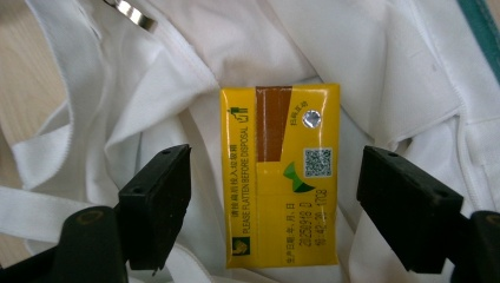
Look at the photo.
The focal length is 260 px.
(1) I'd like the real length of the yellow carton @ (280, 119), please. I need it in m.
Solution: 0.062
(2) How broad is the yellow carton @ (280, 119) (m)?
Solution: 0.038
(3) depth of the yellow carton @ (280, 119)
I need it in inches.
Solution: 3.4
